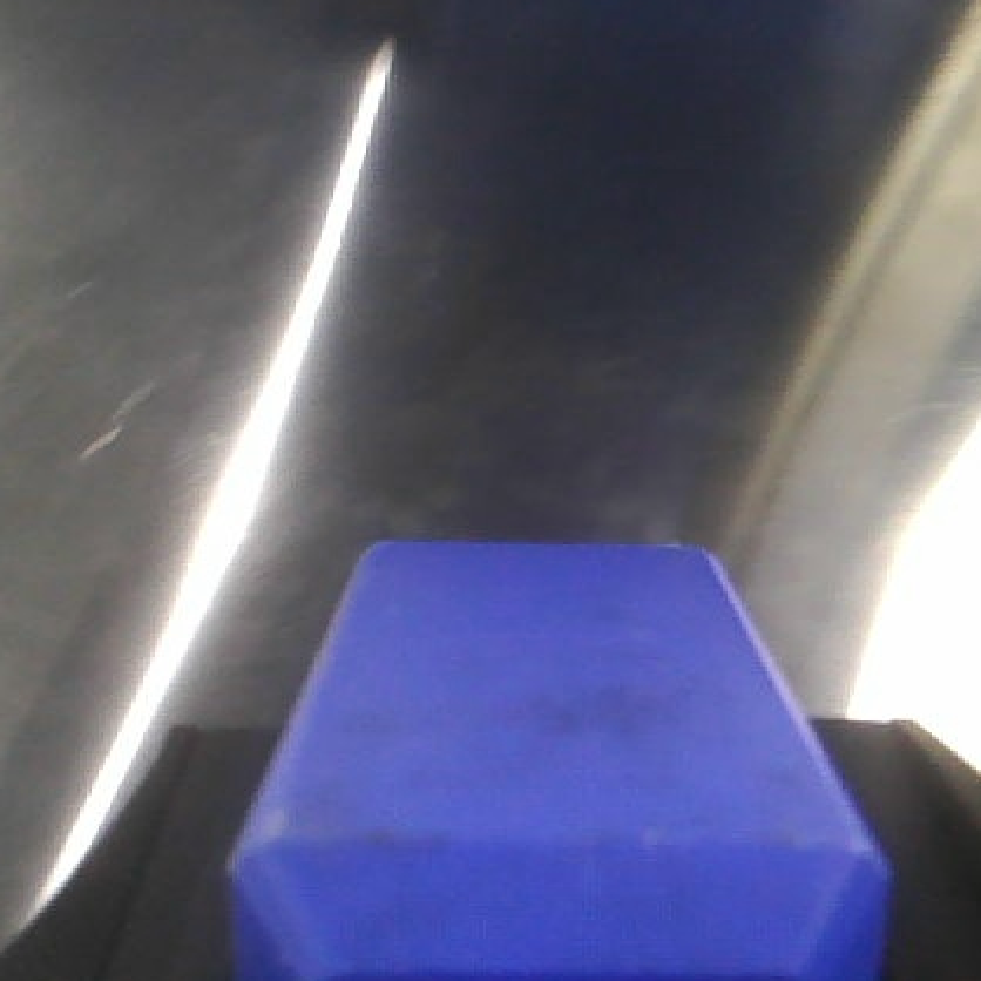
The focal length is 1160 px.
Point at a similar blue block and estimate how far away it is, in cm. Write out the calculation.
Position in the image: (557, 848)
Opposite edges: (249, 816), (857, 816)
Apparent span = 857 - 249 = 608 px
Physical span ≈ 3.9 cm
Distance from the camera = focal length × physical span / apparent span = 1160 × 3.9 / 608 = 7.4 cm
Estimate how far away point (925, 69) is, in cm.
41.3
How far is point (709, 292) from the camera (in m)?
0.346
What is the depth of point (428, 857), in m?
0.072
